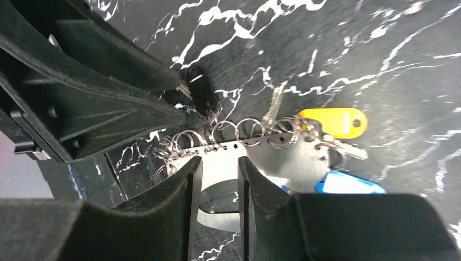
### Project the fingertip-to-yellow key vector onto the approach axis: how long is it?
That'd be 32 millimetres.

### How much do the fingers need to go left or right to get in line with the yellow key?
My estimate is 89 millimetres right.

